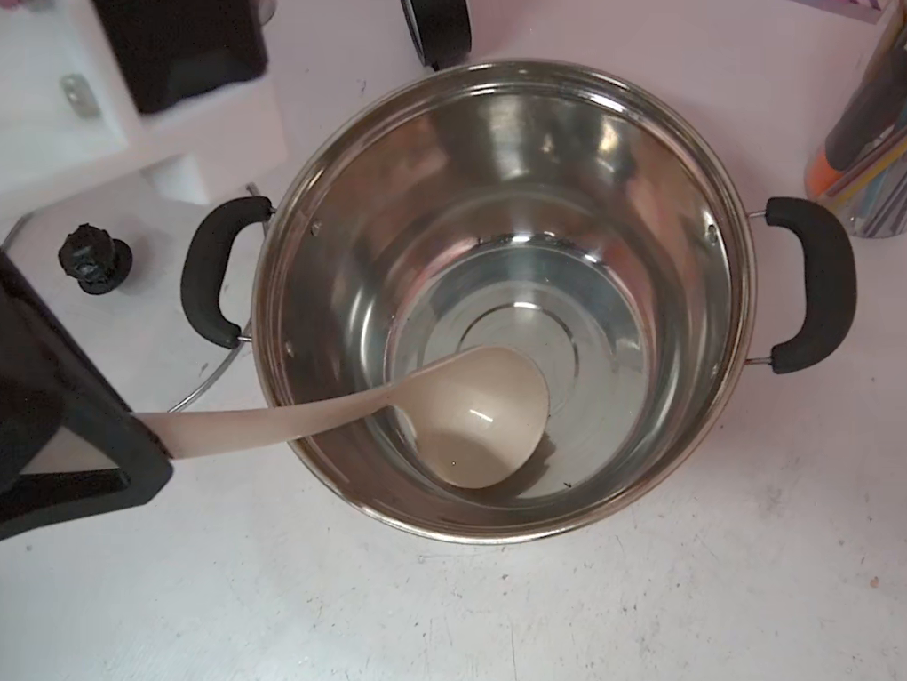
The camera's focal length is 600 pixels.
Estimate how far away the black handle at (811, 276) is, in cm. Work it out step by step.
Actual size ≈ 7.5 cm
Opposite edges: (809, 202), (814, 363)
Size in the image = √((814 - 809)² + (363 - 202)²) = 161 px
Distance from the camera = focal length × actual size / size in the image = 600 × 7.5 / 161 = 28.0 cm
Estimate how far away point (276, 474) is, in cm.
42.4
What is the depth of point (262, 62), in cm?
13.0
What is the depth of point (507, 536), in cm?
27.5
